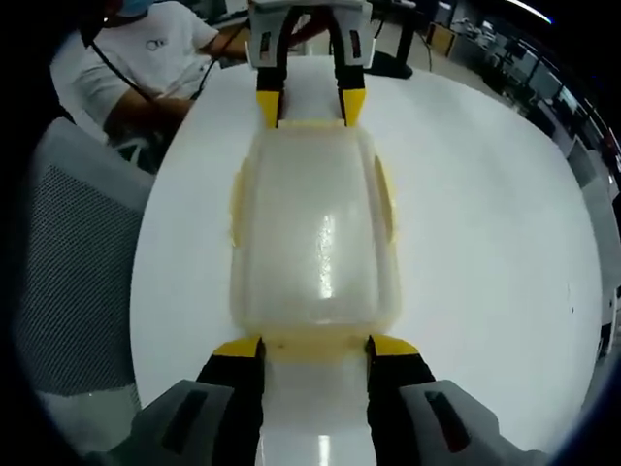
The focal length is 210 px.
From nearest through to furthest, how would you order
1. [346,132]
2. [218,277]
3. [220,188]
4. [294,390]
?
[294,390], [218,277], [220,188], [346,132]

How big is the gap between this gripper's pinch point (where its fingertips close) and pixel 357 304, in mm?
23

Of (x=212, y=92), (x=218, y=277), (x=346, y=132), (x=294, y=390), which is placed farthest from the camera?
(x=212, y=92)

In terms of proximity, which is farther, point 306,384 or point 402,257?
point 402,257

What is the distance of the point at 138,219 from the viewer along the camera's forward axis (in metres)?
0.164

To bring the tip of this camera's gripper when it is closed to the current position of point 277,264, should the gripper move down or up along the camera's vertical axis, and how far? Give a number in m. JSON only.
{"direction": "up", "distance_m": 0.038}

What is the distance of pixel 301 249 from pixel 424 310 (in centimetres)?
10.3

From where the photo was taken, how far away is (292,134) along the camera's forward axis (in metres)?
0.185

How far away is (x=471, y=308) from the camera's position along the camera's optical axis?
12.9 cm

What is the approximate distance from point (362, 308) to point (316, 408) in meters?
0.081

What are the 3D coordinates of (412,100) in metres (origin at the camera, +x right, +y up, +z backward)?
(0.142, 0.199, -0.219)

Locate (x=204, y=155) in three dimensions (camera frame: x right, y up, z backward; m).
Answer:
(-0.114, 0.088, -0.181)

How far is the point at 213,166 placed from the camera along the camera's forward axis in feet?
0.575

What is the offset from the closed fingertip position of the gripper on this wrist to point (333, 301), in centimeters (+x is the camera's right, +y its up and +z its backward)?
(0.2, 1.4, -0.7)

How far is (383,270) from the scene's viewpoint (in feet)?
0.463

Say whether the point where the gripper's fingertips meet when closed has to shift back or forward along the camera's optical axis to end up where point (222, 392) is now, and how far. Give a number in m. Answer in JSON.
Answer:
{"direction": "back", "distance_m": 0.073}

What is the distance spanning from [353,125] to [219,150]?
139 mm

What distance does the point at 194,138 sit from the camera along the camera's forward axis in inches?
7.57

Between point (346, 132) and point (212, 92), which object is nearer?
point (346, 132)

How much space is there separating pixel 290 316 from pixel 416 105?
0.299 meters

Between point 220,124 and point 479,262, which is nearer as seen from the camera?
point 479,262

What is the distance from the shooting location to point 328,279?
0.140 metres

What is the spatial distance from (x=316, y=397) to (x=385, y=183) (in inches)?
6.79

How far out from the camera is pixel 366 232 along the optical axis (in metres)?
0.151

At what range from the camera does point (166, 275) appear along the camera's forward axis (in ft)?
0.460

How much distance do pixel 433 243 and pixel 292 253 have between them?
113 mm

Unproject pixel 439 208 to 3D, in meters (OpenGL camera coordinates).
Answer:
(0.113, 0.028, -0.159)
